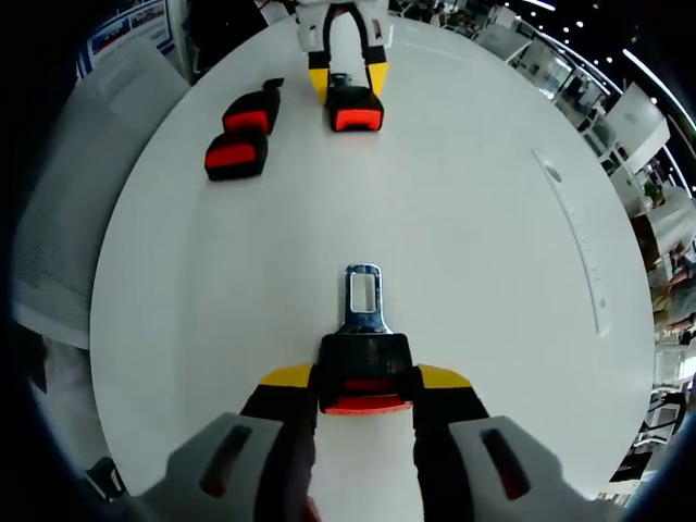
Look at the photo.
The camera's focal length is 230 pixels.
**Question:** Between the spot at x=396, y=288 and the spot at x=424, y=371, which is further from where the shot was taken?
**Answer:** The spot at x=396, y=288

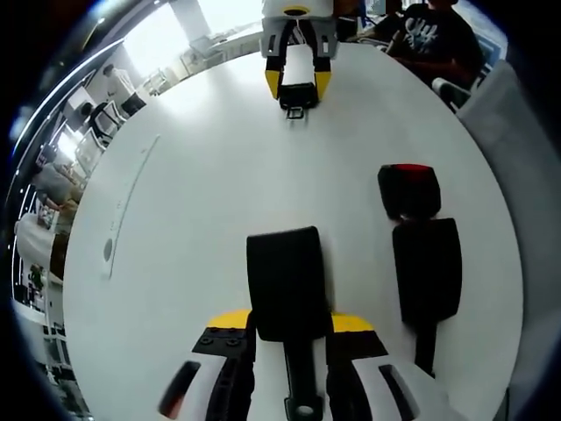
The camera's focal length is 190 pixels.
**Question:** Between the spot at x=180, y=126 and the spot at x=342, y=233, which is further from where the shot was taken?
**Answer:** The spot at x=180, y=126

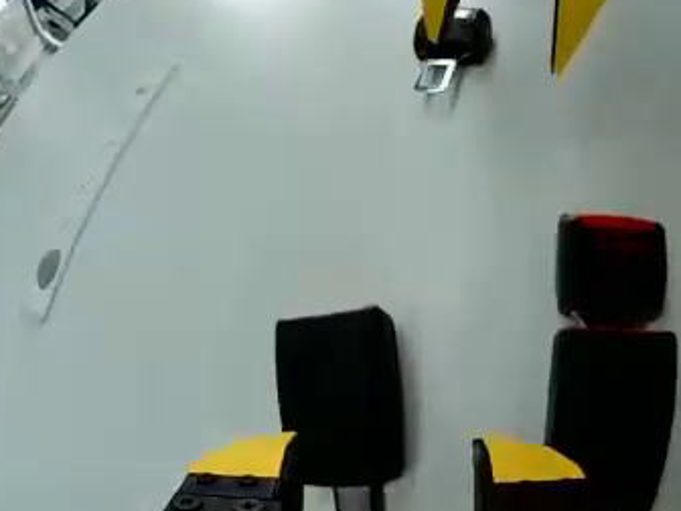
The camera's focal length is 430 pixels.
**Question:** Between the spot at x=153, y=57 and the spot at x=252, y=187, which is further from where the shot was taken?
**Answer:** The spot at x=153, y=57

